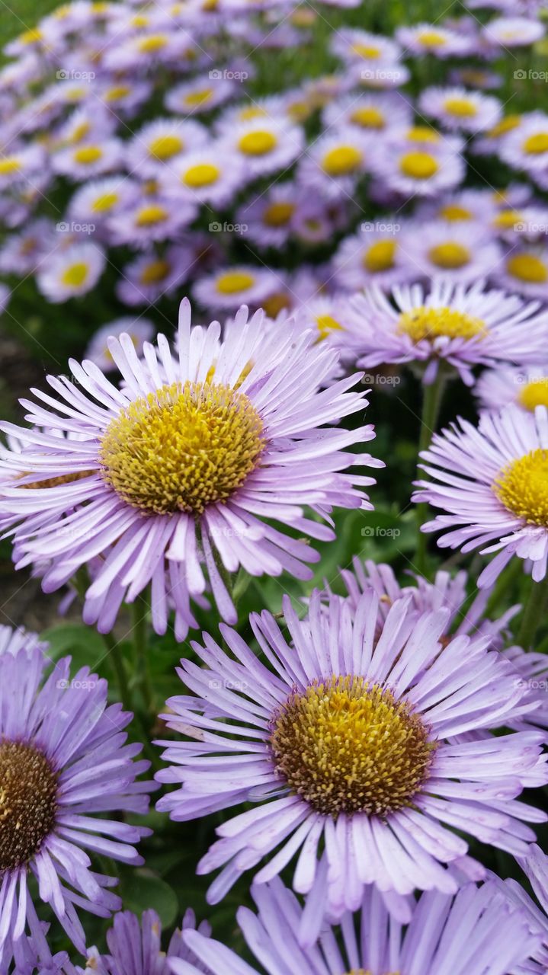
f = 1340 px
From the lens, the green stem near (422, 445) is about 22.3 cm away.
Between the pollen-covered disc florets near (181, 446) and the flower head near (351, 751), the distance is 4.4 cm.
Edge to edge, the pollen-covered disc florets near (181, 446) spans 1.7 cm.
The pollen-covered disc florets near (181, 446) has a depth from the camera of 17.4 cm.
